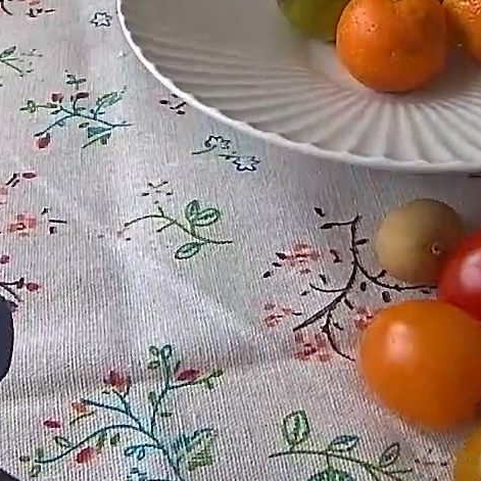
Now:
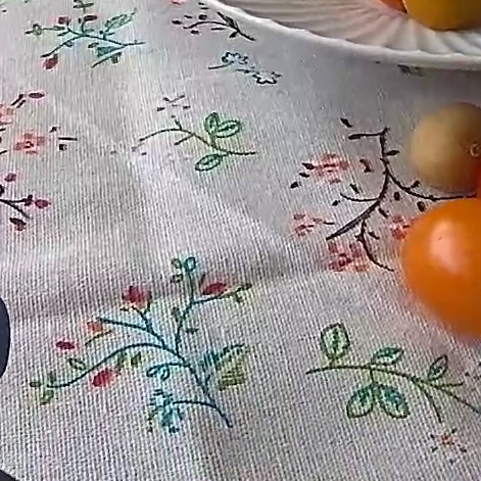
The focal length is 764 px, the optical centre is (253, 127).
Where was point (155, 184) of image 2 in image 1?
[137, 270]
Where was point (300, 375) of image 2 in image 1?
[263, 458]
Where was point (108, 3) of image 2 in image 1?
[100, 79]
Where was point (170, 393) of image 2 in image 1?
[144, 472]
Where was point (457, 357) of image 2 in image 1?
[408, 445]
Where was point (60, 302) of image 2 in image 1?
[48, 384]
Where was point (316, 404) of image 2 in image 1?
out of view
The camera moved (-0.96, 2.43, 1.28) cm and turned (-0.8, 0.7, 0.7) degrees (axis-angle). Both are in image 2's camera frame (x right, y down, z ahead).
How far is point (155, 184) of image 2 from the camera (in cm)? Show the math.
Match in image 1: (137, 270)
Lens distortion: small
Without the rotation = (137, 270) rotated by (0.8, -0.7, -0.7) degrees = (129, 261)
Shift in y = 261 − 184 = 77 px
Pixels from centre = 261 − 127 = 134 px
Depth = (focal length × move down − pixels from centre × move ahead) ÷ shift = (764 × 2.43 − 134 × 1.28) ÷ 77 = (1856.52 − 171.52) ÷ 77 = 1685 ÷ 77 = 21.9 cm
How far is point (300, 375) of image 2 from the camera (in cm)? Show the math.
Match in image 1: (263, 458)
Lens distortion: too large to triangulate
Depth by eye ≈ 16.8 cm
